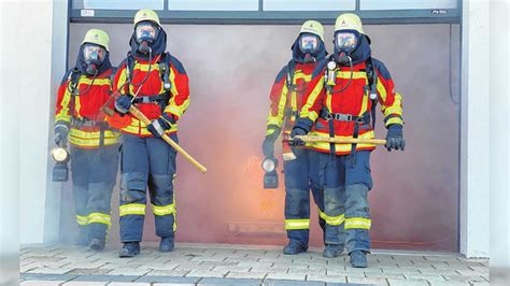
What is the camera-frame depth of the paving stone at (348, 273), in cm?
444.9
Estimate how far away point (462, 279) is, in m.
4.38
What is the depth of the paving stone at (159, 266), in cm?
466.0
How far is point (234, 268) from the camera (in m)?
4.58
